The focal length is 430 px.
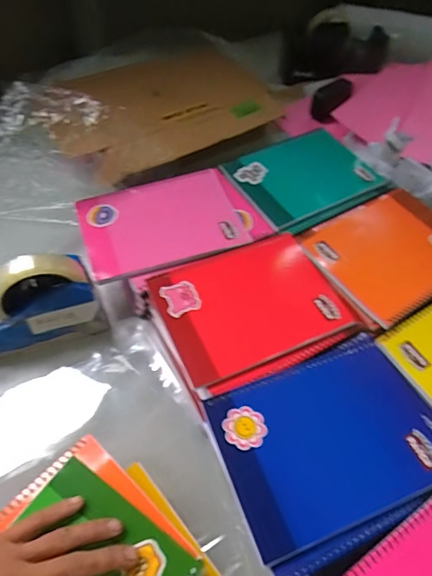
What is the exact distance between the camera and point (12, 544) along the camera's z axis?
324 mm

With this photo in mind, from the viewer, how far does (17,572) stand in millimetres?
307

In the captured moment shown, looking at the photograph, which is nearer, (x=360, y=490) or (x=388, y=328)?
(x=360, y=490)

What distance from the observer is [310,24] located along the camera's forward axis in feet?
2.64

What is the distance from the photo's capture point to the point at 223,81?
2.304 ft

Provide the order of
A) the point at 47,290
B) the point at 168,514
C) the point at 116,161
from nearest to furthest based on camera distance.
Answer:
the point at 168,514, the point at 47,290, the point at 116,161

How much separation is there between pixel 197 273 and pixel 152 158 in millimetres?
201

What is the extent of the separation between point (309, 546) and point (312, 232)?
353 millimetres

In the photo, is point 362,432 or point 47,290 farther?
point 47,290

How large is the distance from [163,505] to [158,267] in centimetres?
25.6

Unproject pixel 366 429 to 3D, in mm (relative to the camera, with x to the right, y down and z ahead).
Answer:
(145, 137, 413)

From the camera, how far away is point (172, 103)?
67.6 centimetres

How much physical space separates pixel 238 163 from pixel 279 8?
0.78 meters

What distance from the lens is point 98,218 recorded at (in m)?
0.56

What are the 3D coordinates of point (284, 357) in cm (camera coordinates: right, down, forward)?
(7.3, 7.3, 45.2)

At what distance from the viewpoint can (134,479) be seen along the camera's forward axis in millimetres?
383

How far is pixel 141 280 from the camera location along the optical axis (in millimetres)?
502

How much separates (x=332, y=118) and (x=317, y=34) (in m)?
0.19

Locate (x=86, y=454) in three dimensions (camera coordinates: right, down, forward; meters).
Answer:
(-0.119, 0.153, 0.393)

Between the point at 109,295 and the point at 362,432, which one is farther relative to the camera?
the point at 109,295

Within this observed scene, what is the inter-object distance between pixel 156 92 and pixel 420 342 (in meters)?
0.55

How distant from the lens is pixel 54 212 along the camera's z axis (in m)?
0.62

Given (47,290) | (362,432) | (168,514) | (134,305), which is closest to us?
(168,514)
